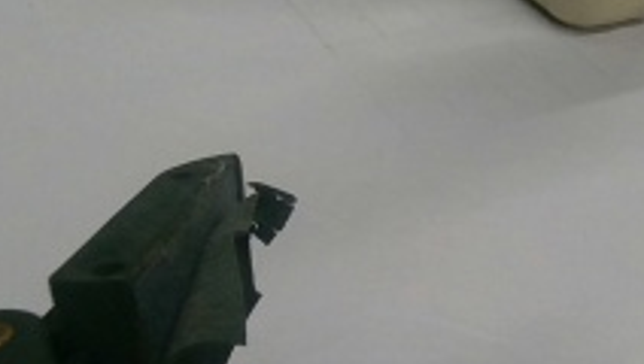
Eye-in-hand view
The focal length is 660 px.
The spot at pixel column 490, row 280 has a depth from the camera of 21.5 centimeters.
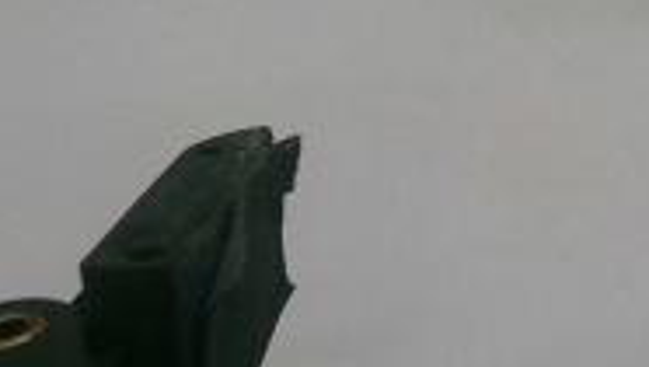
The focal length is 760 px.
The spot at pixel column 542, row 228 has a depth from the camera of 19.8 centimeters.
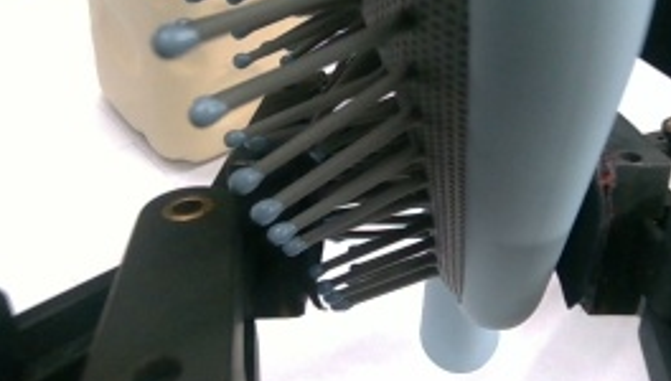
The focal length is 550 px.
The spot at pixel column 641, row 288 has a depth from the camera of 8.4 centimeters.
